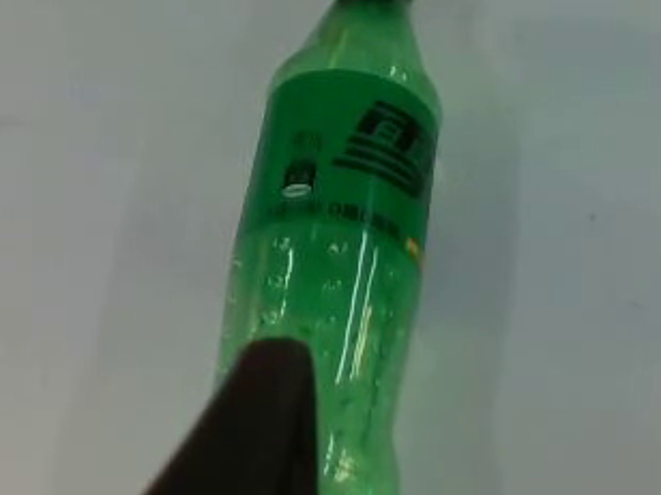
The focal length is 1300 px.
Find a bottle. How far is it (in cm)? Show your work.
Pixel: (325, 277)
Edges: (240, 227), (423, 247)
Size in the image = √((423 - 240)² + (247 - 227)²) = 184 px
Physical size ≈ 5.7 cm
Depth = focal length × physical size / size in the image = 1300 × 5.7 / 184 = 40.3 cm
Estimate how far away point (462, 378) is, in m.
0.422
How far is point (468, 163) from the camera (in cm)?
47.6
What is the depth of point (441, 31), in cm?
51.8
